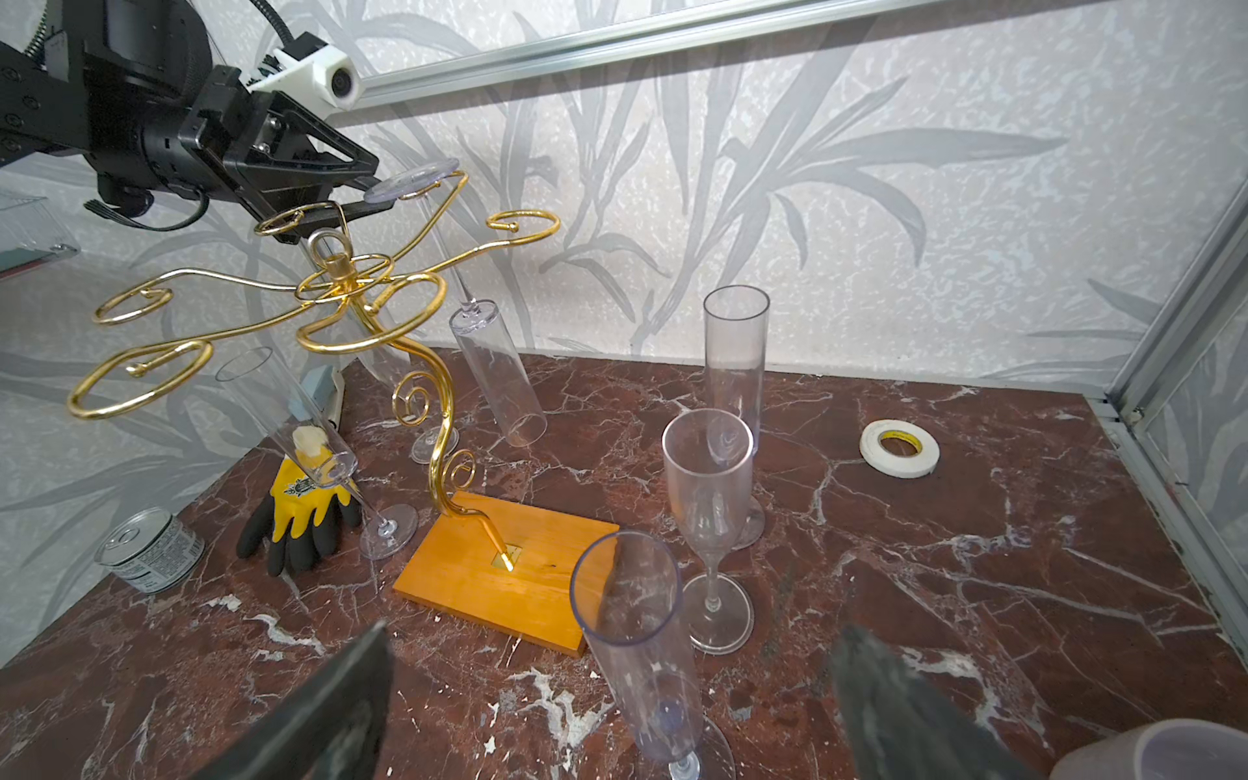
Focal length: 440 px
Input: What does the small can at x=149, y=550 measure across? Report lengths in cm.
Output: About 9.8cm across.
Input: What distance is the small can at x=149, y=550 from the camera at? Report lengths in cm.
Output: Around 50.5cm.
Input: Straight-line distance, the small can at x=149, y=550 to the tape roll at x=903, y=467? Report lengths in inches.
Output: My estimate is 33.5in.
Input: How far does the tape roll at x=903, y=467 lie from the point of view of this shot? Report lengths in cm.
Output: Maybe 46.3cm.
